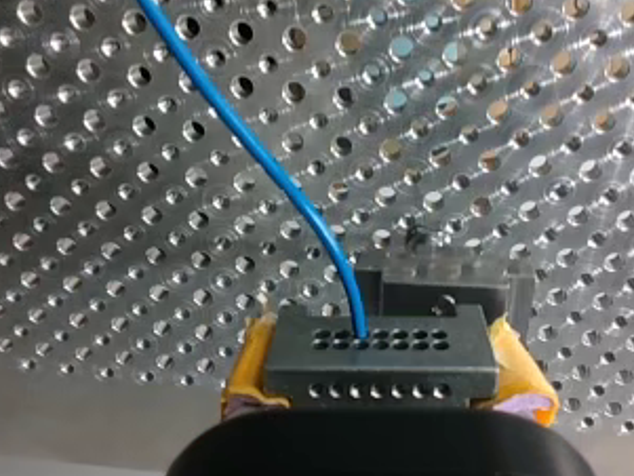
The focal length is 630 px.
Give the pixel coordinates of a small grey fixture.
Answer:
(449,274)

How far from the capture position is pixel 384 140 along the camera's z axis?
0.842 feet

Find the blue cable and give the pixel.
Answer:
(258, 156)

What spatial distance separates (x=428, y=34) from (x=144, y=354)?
0.674ft

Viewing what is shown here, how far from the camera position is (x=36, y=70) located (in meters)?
0.266

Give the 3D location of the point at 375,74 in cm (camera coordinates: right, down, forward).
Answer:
(2.3, -6.3, 24.6)

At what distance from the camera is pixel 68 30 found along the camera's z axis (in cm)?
25.6

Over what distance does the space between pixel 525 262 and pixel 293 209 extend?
4.08 inches

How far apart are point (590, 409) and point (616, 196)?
0.372 feet

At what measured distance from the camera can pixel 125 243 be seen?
0.296 metres

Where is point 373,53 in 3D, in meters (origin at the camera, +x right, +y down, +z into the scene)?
(0.022, -0.070, 0.242)

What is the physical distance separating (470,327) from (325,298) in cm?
17.0

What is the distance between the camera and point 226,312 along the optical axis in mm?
309

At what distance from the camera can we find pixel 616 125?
24.0 cm

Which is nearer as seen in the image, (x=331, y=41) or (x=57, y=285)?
(x=331, y=41)

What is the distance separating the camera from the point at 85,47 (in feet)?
0.845

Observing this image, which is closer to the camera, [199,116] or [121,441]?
[199,116]

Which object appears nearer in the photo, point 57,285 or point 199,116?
point 199,116

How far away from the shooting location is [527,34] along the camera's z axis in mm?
230
